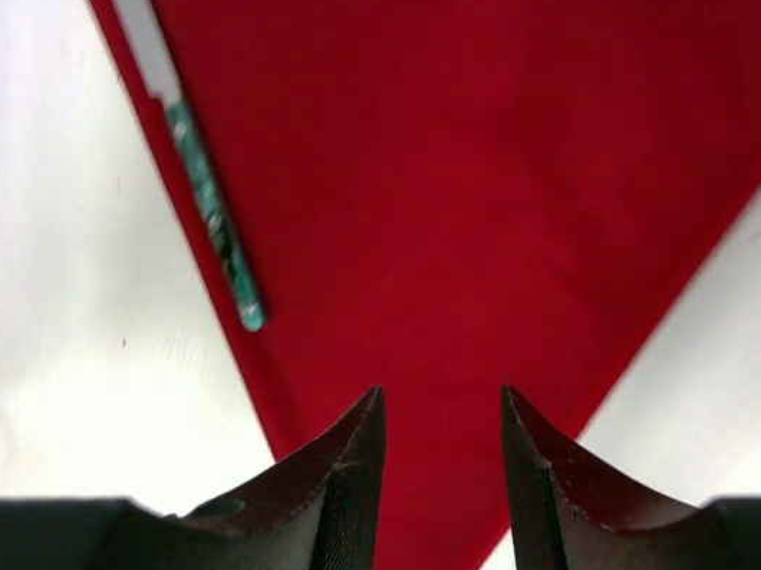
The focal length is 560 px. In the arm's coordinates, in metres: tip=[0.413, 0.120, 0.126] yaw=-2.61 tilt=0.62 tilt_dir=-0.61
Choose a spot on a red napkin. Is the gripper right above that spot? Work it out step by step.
Red napkin: at (484, 167)
Where the gripper would land: (517, 284)
Error right in the picture ≈ -0.016 m
Error up in the picture ≈ 0.052 m
Picture right, in the arm's axes = (cos(yaw), sin(yaw)) = (cos(-2.61), sin(-2.61)) = (-0.862, -0.507)
Picture up, in the arm's axes = (-sin(yaw), cos(yaw)) = (0.507, -0.862)
Move = error right × picture right + error up × picture up = -0.016 × (-0.862, -0.507) + 0.052 × (0.507, -0.862) = (0.040, -0.037) m
New position = tip + move = (0.413, 0.120) + (0.040, -0.037) = (0.453, 0.083) m
Distance to move = √(0.040² + (-0.037)²) = 0.054 m
Lined up (within 0.02 m)? 0.054 ≥ 0.02, so no
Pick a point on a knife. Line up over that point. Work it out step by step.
Knife: at (150, 26)
Where the gripper would land: (517, 284)
Error right in the picture ≈ -0.179 m
Error up in the picture ≈ 0.118 m
Picture right, in the arm's axes = (cos(yaw), sin(yaw)) = (cos(-2.61), sin(-2.61)) = (-0.862, -0.507)
Picture up, in the arm's axes = (-sin(yaw), cos(yaw)) = (0.507, -0.862)
Move = error right × picture right + error up × picture up = -0.179 × (-0.862, -0.507) + 0.118 × (0.507, -0.862) = (0.214, -0.011) m
New position = tip + move = (0.413, 0.120) + (0.214, -0.011) = (0.627, 0.109) m
Distance to move = √(0.214² + (-0.011)²) = 0.214 m
Lined up to begin with (within 0.02 m)? 0.214 ≥ 0.02, so no
